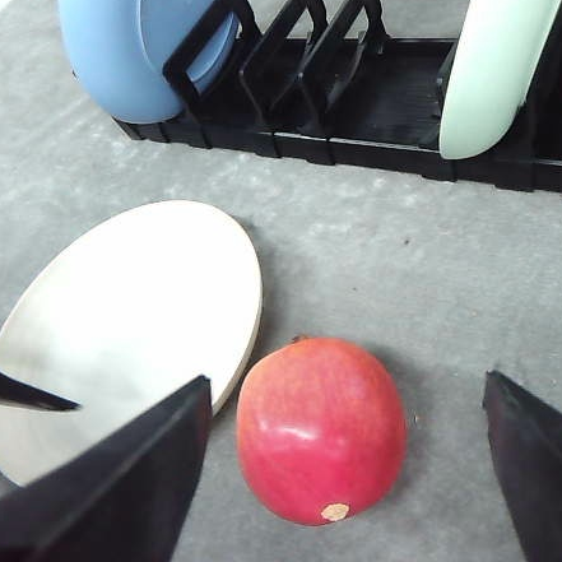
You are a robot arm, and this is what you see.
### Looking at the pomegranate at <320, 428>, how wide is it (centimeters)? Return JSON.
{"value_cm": 7.4}

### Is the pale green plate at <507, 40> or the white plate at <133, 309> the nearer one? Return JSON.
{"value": "pale green plate"}

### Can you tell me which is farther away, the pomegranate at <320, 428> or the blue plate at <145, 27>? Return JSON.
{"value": "blue plate"}

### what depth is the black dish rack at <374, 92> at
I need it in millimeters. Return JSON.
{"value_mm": 428}

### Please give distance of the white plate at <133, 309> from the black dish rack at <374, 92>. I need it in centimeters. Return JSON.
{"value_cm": 23.3}

